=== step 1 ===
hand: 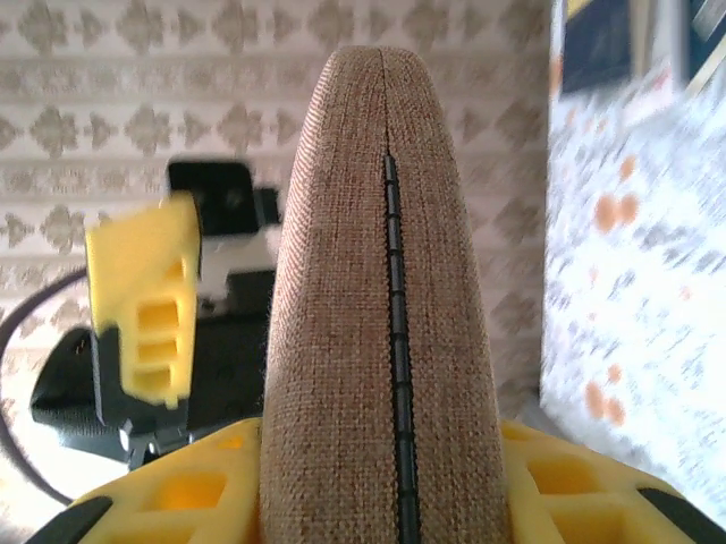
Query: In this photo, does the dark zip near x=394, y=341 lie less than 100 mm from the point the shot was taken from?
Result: Yes.
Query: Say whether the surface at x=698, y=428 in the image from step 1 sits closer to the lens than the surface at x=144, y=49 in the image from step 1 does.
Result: Yes.
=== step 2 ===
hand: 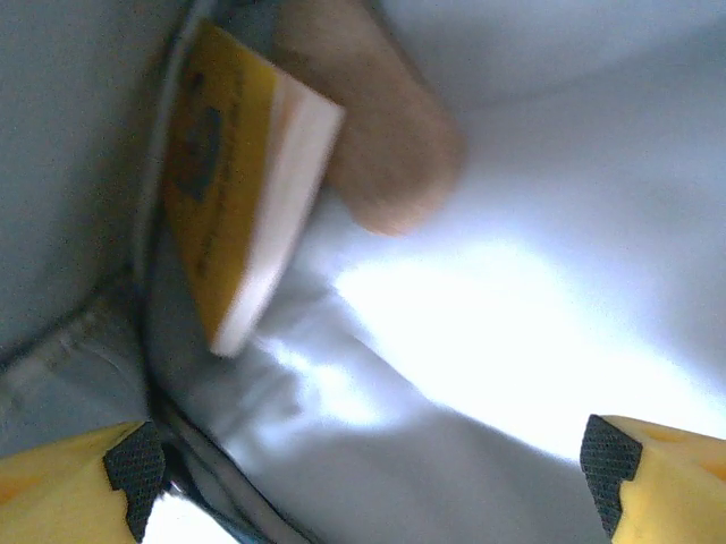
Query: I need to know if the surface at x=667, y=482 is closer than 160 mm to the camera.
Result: Yes.
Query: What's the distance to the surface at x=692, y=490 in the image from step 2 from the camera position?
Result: 64 mm.
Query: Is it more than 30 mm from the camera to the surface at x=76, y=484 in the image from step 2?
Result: Yes.
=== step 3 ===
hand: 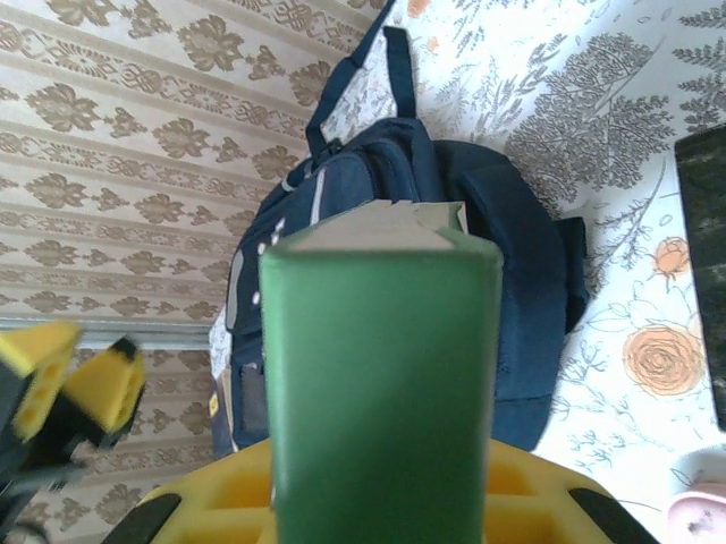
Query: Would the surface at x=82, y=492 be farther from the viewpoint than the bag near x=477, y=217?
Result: Yes.
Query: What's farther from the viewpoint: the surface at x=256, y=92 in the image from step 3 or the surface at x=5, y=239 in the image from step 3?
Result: The surface at x=5, y=239 in the image from step 3.
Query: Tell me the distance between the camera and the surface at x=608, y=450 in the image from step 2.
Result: 85 mm.
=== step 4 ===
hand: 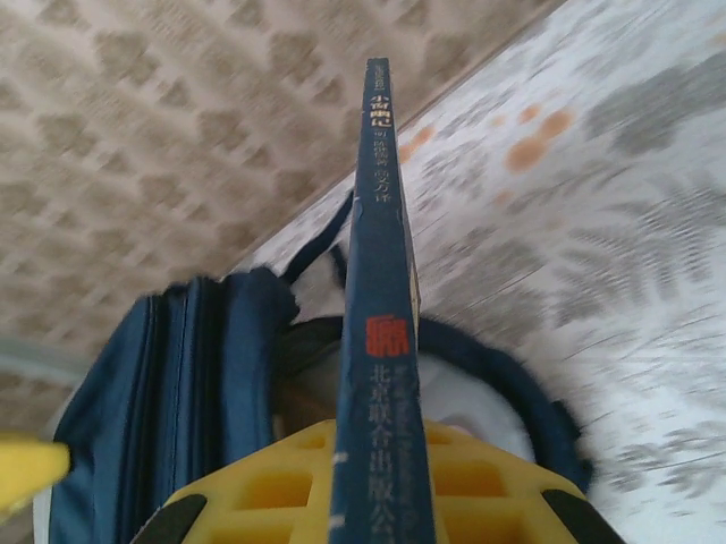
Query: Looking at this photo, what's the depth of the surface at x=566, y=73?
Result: 463 mm.
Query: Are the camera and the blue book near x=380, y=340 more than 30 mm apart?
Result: Yes.
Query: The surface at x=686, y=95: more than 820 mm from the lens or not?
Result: No.
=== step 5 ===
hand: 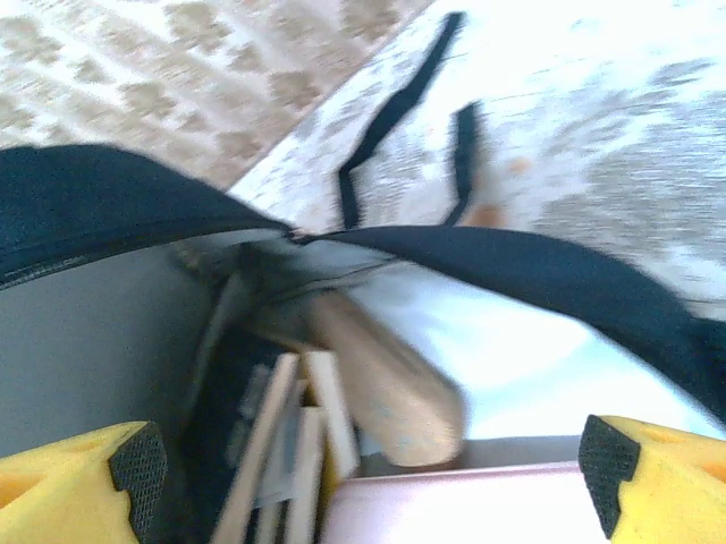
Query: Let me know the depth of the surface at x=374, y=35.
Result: 521 mm.
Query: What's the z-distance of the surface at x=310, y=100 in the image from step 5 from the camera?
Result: 603 mm.
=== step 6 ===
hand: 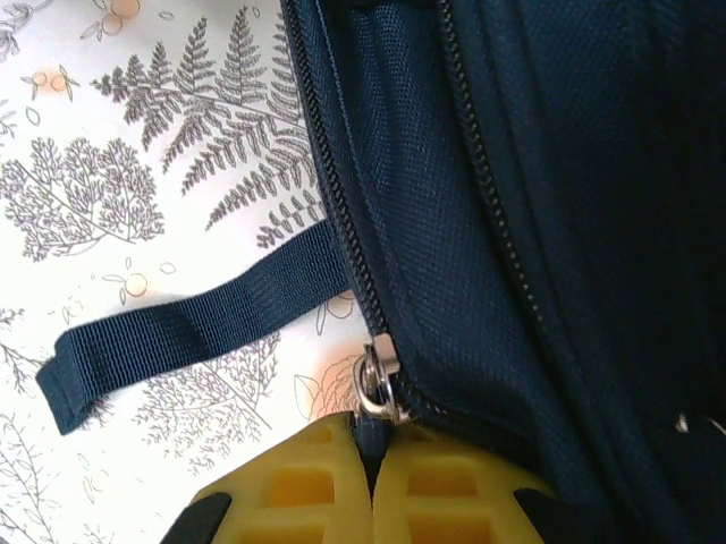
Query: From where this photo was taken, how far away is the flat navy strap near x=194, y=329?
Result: 162 mm.
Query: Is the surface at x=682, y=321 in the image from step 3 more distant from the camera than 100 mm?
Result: Yes.
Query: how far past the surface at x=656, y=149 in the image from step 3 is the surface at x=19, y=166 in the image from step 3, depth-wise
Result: 321 mm.
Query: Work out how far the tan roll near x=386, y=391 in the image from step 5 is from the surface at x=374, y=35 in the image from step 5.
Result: 425 mm.
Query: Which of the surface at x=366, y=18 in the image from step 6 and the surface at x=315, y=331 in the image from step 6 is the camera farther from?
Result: The surface at x=315, y=331 in the image from step 6.
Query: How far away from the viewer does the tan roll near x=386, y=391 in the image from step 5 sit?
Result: 291 mm.
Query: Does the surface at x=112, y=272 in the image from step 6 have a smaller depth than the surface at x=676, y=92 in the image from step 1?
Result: Yes.
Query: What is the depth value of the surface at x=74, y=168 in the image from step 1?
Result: 646 mm.
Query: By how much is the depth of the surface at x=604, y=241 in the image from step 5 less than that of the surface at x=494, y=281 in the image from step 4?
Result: 140 mm.
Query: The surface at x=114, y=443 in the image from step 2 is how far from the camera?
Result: 79 mm.
